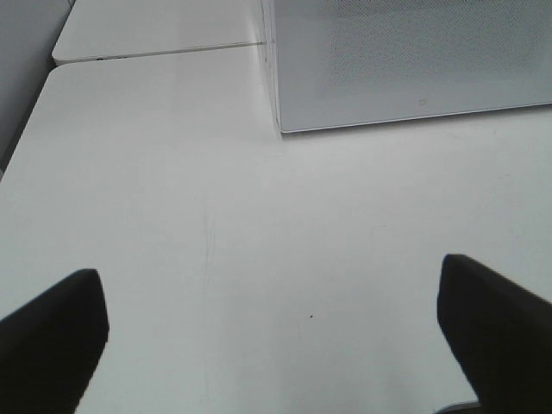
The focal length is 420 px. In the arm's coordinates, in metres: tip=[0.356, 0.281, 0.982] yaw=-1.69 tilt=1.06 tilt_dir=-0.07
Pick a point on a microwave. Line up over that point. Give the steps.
Microwave: pixel (351, 62)
Going straight down, the gripper lands: below the picture
Offset right in the picture ≈ 0.072 m
Offset up in the picture ≈ 0.345 m
Picture right, in the arm's axes = (cos(yaw), sin(yaw)) = (cos(-1.69), sin(-1.69)) = (-0.119, -0.993)
Picture up, in the arm's axes = (-sin(yaw), cos(yaw)) = (0.993, -0.119)
Move = offset right · picture right + offset up · picture up = 0.072 · (-0.119, -0.993) + 0.345 · (0.993, -0.119) = (0.334, -0.113) m
New position = tip + move = (0.356, 0.281) + (0.334, -0.113) = (0.690, 0.168) m
Distance to move = √(0.334² + (-0.113)²) = 0.353 m
Lined up before moving (within 0.02 m)? 0.353 ≥ 0.02, so no
